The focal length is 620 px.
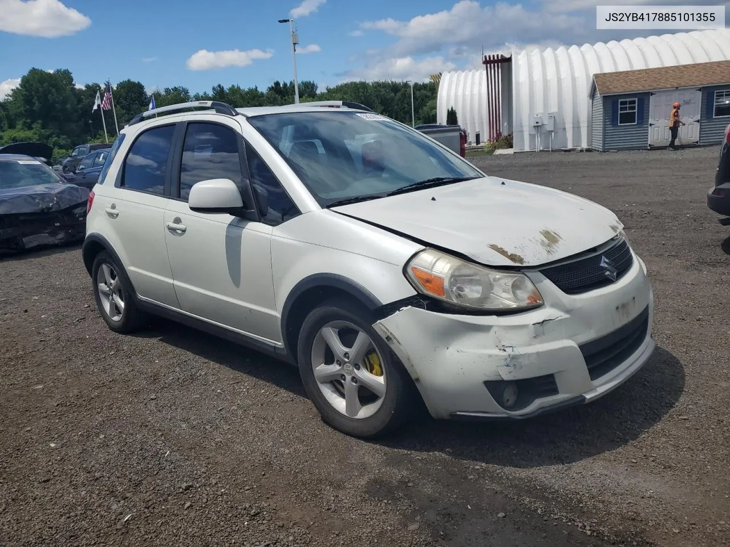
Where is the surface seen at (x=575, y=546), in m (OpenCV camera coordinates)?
(0.82, 1.06, 2.41)

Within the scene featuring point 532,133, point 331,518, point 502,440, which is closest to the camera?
point 331,518

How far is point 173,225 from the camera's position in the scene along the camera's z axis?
440 cm

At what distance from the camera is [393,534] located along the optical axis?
257 cm

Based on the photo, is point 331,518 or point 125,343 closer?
point 331,518

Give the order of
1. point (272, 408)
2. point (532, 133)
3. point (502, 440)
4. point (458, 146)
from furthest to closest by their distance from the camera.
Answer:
1. point (532, 133)
2. point (458, 146)
3. point (272, 408)
4. point (502, 440)

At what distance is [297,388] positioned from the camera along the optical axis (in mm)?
4137

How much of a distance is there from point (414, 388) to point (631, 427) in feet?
3.97

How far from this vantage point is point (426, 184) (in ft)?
13.2

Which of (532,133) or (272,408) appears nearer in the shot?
(272,408)

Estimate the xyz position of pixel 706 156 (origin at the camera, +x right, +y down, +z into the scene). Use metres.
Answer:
(11.46, -3.91, 20.73)

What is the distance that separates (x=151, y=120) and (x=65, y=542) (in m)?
3.47

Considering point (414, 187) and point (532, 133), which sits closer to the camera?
point (414, 187)

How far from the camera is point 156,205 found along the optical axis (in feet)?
15.2

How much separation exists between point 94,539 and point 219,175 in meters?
2.35

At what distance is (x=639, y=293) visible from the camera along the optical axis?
11.0ft

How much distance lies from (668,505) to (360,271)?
172 cm

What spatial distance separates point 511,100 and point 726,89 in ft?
43.9

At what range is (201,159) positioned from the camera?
4.38 meters

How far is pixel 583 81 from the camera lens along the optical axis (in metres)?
31.8

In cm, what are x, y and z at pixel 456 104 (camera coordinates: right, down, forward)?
(652, -1205, 4403)

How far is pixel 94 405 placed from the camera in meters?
4.11

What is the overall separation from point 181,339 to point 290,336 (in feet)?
6.72
